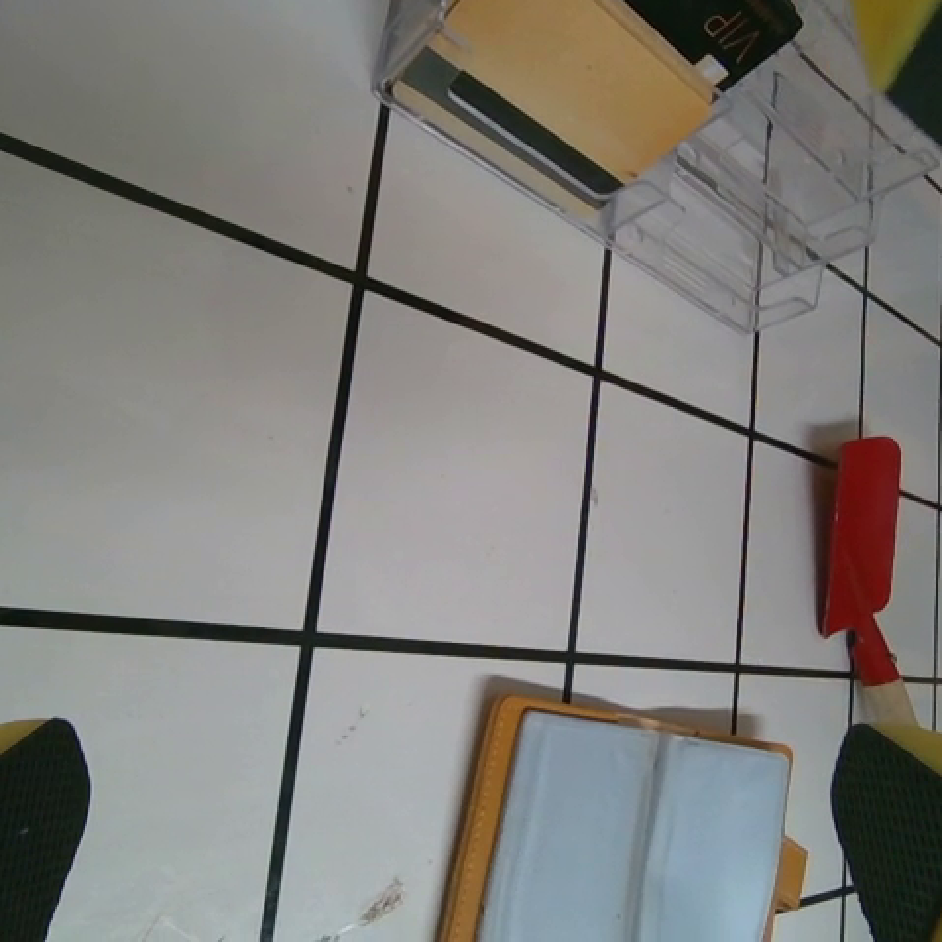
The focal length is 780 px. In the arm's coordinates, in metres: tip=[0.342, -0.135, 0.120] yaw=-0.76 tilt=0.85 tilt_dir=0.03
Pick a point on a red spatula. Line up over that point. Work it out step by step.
Red spatula: pixel (870, 465)
Going straight down, the gripper lands at: (154, 659)
Gap right in the image ≈ 0.323 m
Gap up in the image ≈ 0.067 m
Image right, in the arm's axes = (cos(yaw), sin(yaw)) = (cos(-0.76), sin(-0.76)) = (0.725, -0.689)
Image up, in the arm's axes = (-sin(yaw), cos(yaw)) = (0.689, 0.725)
Move = gap right · image right + gap up · image up = 0.323 · (0.725, -0.689) + 0.067 · (0.689, 0.725) = (0.280, -0.174) m
Goal = tip + move = (0.342, -0.135) + (0.280, -0.174) = (0.622, -0.309) m
Distance to move = √(0.280² + (-0.174)²) = 0.330 m
Already lined up (within 0.02 m)? 0.330 ≥ 0.02, so no
